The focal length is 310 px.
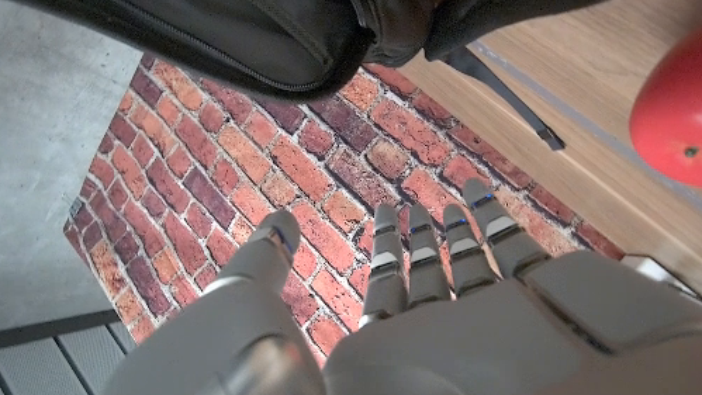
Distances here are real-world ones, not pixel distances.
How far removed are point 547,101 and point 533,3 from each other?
0.571ft

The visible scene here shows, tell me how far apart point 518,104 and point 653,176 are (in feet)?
0.521

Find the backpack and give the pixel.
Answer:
(218,23)

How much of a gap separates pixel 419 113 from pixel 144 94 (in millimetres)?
800

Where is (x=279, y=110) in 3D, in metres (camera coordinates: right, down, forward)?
(-0.165, -0.186, 0.782)

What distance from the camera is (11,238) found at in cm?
113.6

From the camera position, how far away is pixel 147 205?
0.914 metres

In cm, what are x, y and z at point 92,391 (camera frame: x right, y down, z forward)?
(-103.2, 72.4, 130.5)

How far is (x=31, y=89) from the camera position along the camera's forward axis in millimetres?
952

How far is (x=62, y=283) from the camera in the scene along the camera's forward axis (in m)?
1.373

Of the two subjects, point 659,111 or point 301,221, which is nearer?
point 659,111

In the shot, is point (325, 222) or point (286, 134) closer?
point (325, 222)

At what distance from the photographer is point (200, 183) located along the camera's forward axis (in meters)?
0.842

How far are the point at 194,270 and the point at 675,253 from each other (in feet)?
3.012

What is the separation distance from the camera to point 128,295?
2.802 ft

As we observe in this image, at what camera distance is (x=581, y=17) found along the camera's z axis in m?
0.224

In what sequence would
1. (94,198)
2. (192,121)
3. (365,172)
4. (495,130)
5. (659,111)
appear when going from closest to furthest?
(659,111)
(495,130)
(365,172)
(192,121)
(94,198)

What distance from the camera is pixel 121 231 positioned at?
942 millimetres
